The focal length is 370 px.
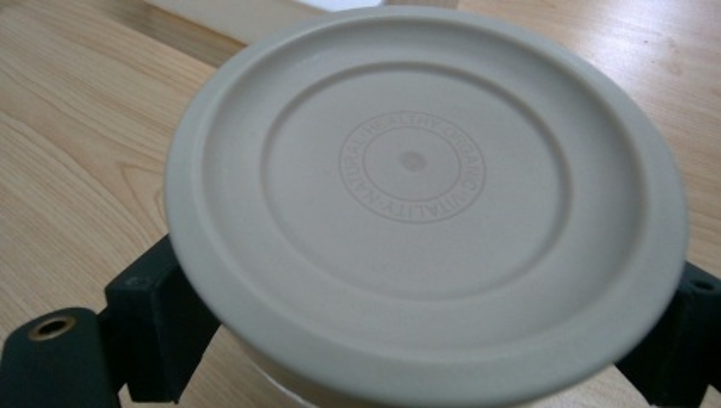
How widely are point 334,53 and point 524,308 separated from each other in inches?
2.93

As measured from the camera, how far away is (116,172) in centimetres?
18.2

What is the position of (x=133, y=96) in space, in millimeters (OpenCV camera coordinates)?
(-133, -64, 216)

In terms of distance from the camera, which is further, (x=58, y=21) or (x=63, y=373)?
(x=58, y=21)

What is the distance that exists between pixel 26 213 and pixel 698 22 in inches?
16.81

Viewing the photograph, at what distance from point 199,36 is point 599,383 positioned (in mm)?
291

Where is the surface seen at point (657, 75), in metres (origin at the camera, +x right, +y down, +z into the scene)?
(0.185, -0.080, 0.227)

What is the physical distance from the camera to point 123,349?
70 millimetres

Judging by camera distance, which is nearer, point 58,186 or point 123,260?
point 123,260

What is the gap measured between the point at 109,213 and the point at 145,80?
100 millimetres

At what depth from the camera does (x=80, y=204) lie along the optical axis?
0.558 ft

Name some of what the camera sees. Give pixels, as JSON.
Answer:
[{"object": "round beige jar", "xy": [425, 211]}]

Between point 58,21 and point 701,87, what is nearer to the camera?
point 701,87

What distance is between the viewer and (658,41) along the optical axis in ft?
0.818

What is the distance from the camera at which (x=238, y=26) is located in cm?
22.3

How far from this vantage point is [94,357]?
0.057 m

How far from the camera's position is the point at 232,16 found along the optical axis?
8.61 inches

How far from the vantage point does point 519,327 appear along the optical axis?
61mm
